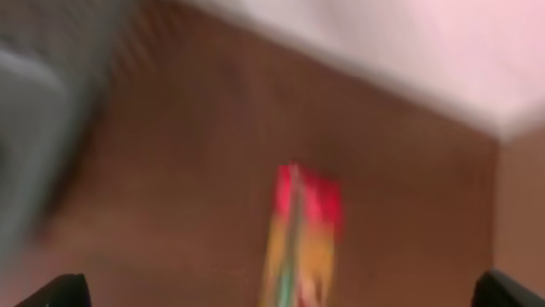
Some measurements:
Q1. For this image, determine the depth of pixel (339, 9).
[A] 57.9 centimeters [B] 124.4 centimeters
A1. [A]

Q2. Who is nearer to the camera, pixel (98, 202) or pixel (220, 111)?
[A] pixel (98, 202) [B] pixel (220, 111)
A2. [A]

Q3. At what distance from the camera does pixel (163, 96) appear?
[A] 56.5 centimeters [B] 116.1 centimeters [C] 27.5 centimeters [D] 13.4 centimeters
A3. [A]

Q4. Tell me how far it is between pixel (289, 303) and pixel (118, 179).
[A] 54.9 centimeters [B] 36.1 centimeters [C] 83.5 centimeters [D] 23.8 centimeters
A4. [D]

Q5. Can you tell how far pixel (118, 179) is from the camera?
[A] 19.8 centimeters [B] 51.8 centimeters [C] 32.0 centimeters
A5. [B]

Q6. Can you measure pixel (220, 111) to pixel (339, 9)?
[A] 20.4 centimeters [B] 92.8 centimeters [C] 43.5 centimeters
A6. [A]

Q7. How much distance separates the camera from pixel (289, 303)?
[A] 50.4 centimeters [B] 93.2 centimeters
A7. [A]

